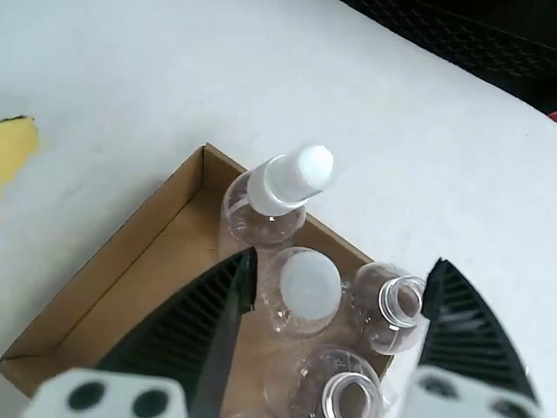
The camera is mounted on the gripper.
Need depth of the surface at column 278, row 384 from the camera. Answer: approximately 9.6 inches
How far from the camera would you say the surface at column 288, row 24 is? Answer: approximately 14.5 inches
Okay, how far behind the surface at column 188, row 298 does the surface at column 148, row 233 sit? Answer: approximately 5.6 inches
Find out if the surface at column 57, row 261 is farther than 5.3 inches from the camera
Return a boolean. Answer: true
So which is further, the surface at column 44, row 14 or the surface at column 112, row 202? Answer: the surface at column 44, row 14
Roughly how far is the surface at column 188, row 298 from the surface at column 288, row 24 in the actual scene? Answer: approximately 12.8 inches
